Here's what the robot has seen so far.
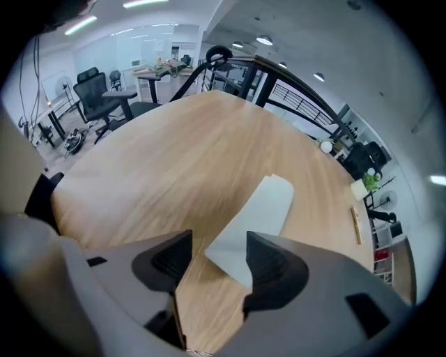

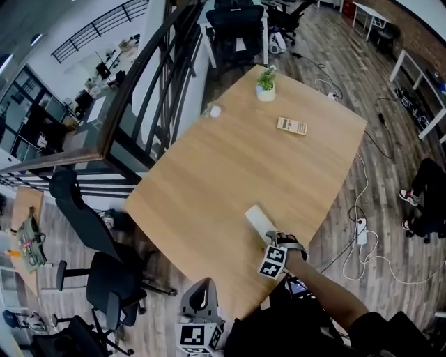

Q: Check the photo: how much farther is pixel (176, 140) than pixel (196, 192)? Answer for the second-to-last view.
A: 4.9 cm
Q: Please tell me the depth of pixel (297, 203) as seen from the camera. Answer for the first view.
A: 18.5 cm
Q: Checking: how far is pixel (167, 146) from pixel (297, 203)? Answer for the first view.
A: 28.3 cm
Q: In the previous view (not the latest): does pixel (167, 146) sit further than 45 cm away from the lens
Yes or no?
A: no
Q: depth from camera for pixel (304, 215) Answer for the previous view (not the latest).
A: 17.2 cm
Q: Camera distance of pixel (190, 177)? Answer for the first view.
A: 16.1 cm
